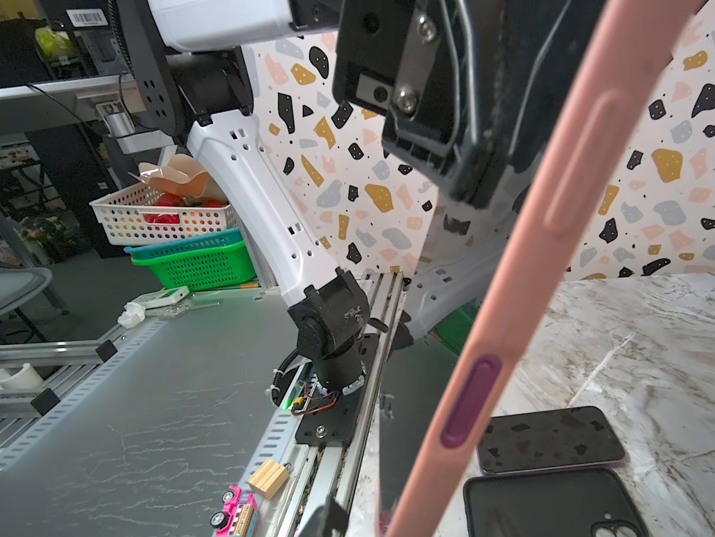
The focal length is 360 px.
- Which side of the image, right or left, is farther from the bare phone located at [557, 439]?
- left
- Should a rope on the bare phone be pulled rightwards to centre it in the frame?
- no
